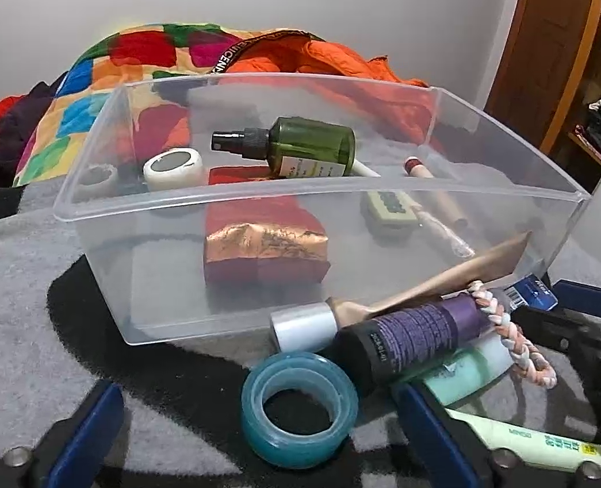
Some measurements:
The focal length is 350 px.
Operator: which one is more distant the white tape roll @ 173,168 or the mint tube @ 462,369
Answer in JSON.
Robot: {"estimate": "white tape roll"}
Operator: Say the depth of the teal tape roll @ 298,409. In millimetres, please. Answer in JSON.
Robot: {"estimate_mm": 121}
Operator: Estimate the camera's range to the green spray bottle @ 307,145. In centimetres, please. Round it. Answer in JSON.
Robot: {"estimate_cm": 23}
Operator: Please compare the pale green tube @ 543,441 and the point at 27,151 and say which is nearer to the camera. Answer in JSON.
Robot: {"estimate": "pale green tube @ 543,441"}
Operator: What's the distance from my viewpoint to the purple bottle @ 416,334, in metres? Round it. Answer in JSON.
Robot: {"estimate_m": 0.11}
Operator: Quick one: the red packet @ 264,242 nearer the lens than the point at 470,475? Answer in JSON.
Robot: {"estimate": false}
